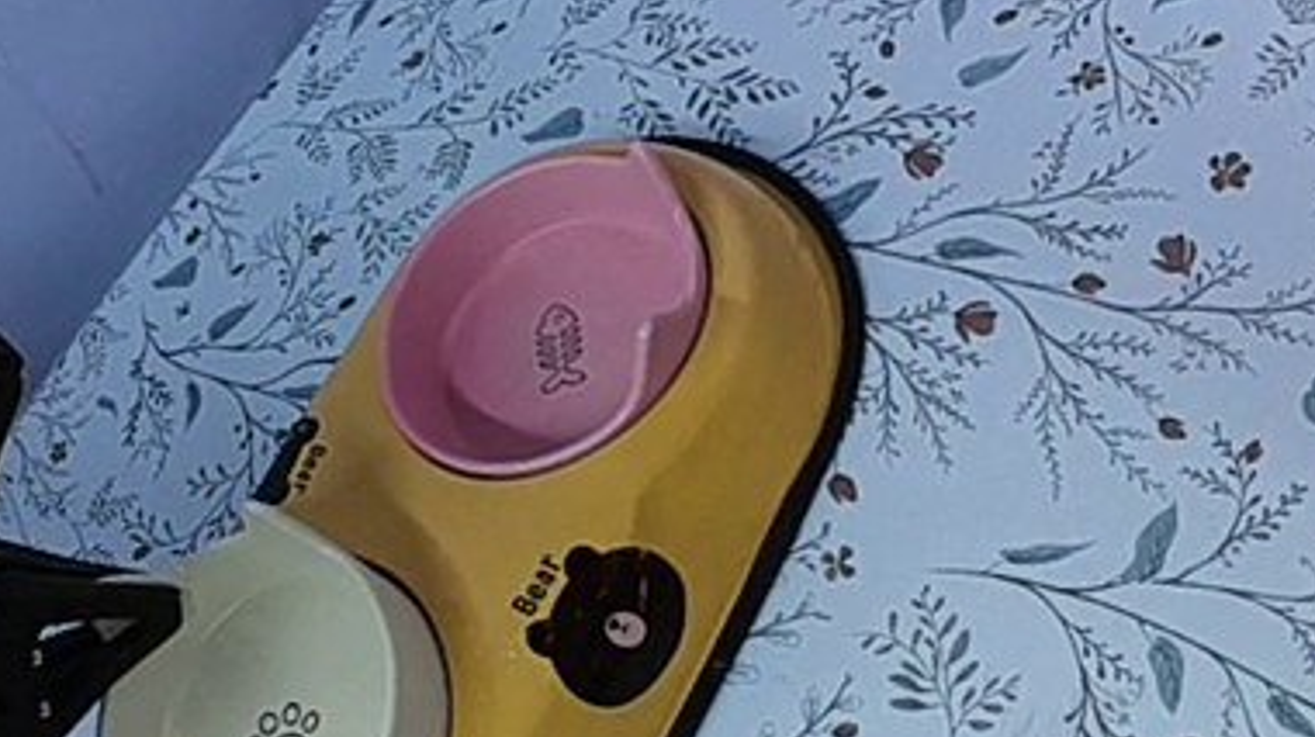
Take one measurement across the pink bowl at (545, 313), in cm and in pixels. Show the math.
Actual size: about 12.7 cm
Edges: (386, 393), (696, 238)
Apparent size = sqrt((696 - 386)^2 + (393 - 238)^2) = 347 px
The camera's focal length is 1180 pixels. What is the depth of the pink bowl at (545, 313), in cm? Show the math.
Distance = focal length * actual size / apparent size = 1180 * 12.7 / 347 = 43.2 cm
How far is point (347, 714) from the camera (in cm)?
36.0
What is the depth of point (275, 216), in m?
0.593
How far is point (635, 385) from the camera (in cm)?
37.6
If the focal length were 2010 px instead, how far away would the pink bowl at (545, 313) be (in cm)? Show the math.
Distance = focal length * actual size / apparent size = 2010 * 12.7 / 347 = 73.6 cm
